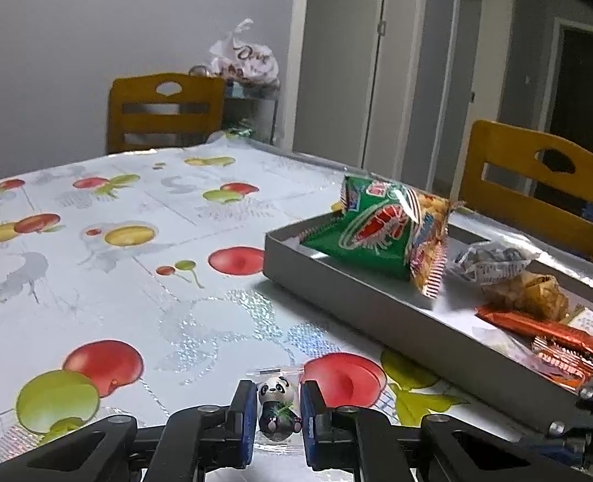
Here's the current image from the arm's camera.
- Let me know the depth of pixel x=176, y=254. Use metres. Tell me briefly.
- Looks like 0.381 metres.
- Can you see the silver packet? True or false?
- True
- how far past the green shrimp-chip bag @ x=380, y=228 is pixel x=25, y=103, depth-wise
Use metres. Tell me briefly.
- Looks like 0.823 metres.
